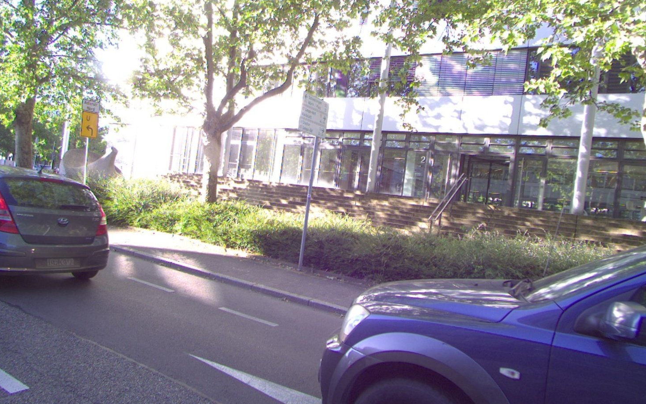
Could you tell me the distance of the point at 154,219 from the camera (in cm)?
1179

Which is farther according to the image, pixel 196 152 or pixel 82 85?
pixel 196 152

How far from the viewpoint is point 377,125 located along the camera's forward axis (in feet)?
60.7

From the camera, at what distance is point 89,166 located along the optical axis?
607 inches

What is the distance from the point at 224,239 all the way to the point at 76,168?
8.21 metres

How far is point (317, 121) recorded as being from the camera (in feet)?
29.7

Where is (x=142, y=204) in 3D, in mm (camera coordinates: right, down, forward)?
(-5153, 85, 12217)

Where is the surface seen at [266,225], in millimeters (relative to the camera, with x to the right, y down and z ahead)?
(-1371, 543, 10490)

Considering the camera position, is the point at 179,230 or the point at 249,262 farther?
the point at 179,230

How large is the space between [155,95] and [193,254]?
5.07m

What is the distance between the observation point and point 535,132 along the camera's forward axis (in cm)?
1921

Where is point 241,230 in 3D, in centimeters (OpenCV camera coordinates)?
(-196, 66, 1040)

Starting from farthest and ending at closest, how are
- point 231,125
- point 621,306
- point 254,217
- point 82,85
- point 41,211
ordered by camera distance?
point 82,85 > point 231,125 > point 254,217 > point 41,211 > point 621,306

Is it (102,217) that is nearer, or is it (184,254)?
(102,217)

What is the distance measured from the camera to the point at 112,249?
5.99 m

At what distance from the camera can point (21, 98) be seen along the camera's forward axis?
1729cm

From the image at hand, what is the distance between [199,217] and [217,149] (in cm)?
189

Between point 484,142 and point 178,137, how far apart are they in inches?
795

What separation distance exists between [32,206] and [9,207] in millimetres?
232

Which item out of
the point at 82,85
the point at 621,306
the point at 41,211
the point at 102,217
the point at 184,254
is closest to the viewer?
the point at 621,306

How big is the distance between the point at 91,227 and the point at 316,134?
482 cm

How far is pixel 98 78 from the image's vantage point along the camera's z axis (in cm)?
1810

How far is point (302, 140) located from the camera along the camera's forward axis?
25197 millimetres
